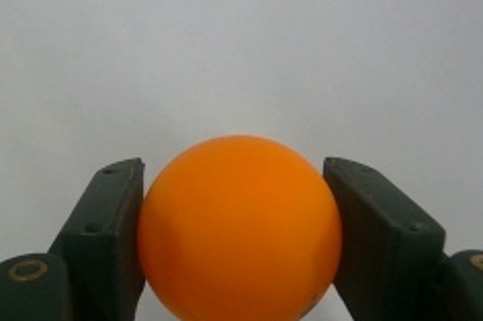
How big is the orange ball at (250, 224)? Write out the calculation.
Physical size ≈ 4.3 cm
Opposite edges: (168, 307), (310, 165)
Apparent size = √((310 - 168)² + (307 - 165)²) = 201 px
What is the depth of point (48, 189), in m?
0.189
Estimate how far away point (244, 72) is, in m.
0.178
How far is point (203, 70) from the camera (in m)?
0.181
